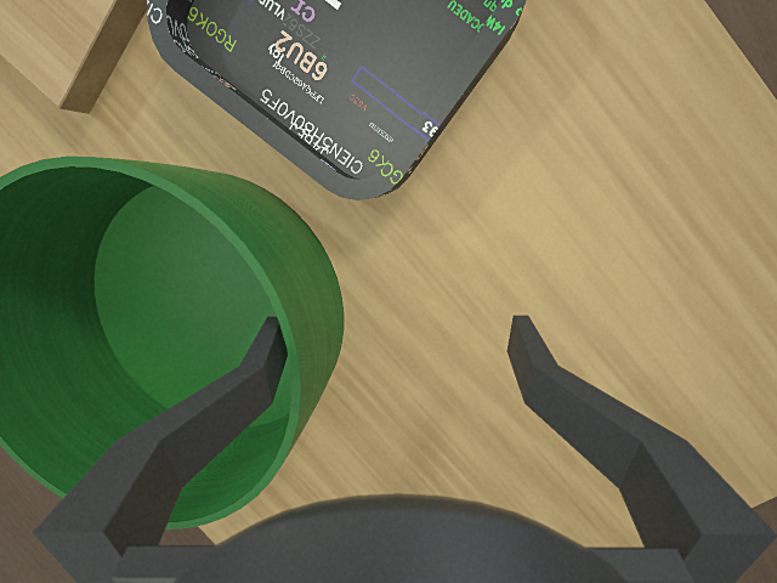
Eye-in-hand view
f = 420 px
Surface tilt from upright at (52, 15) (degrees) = 90
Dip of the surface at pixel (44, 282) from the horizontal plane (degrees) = 87
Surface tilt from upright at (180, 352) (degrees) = 90
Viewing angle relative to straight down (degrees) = 18
